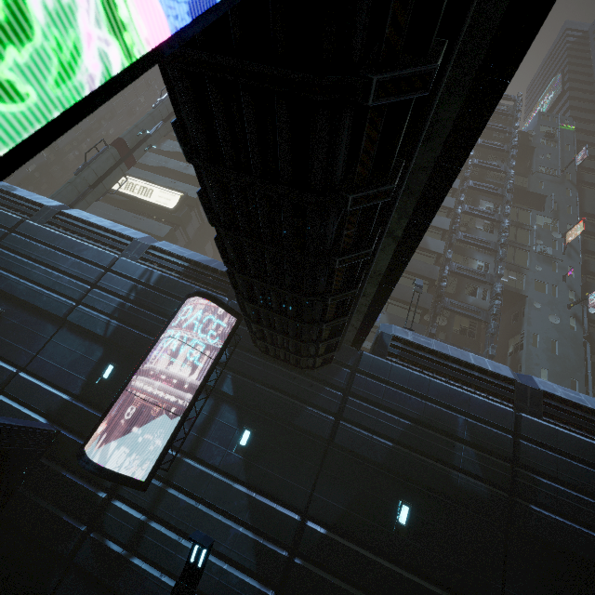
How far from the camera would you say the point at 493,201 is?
1326 inches

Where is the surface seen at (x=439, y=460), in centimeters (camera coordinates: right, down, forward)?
(483, 556, 1014)

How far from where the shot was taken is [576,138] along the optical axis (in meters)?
41.8

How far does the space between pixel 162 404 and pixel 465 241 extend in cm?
2898

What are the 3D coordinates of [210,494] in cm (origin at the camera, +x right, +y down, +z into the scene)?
(-281, 635, 961)

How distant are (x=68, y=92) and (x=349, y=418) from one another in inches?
451

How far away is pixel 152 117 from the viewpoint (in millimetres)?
24703

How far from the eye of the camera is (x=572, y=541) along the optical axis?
9.05m

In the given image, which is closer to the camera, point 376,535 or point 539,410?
point 376,535

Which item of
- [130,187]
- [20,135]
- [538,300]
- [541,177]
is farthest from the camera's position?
[541,177]

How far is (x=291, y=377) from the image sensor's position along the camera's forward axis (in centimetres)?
1142

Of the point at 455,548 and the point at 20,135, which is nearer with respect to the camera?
the point at 20,135

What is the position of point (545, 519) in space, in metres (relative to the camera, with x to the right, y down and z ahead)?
(7.76, 6.95, 9.32)

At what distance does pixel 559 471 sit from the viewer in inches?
392

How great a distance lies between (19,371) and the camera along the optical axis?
11.7 metres

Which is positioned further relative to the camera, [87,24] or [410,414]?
[410,414]

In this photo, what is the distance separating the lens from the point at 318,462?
10.2m

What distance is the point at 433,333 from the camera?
77.2 ft

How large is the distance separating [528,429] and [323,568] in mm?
8321

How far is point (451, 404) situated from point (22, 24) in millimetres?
12915

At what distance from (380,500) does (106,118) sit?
62348 mm

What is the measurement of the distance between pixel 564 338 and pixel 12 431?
117 ft

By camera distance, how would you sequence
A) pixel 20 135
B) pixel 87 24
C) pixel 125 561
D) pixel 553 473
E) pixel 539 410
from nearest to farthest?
pixel 20 135 < pixel 87 24 < pixel 125 561 < pixel 553 473 < pixel 539 410
